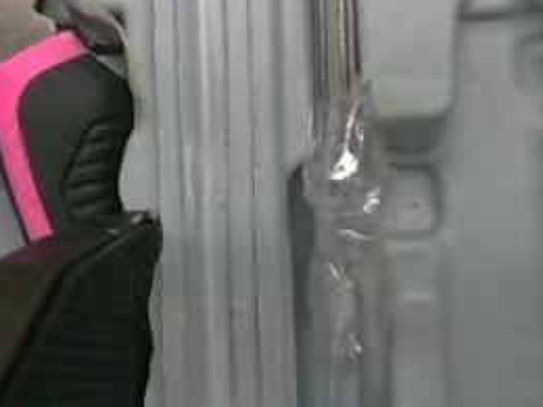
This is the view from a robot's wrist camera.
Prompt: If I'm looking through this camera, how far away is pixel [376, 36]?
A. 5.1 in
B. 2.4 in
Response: A.

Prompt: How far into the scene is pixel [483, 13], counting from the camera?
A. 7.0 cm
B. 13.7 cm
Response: B.

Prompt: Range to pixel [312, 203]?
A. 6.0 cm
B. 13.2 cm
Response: B.

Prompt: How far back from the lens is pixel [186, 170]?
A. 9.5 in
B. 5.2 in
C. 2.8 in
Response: B.

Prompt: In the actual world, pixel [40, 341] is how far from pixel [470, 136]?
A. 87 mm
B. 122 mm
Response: A.

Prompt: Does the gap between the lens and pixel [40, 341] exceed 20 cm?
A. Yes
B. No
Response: B.

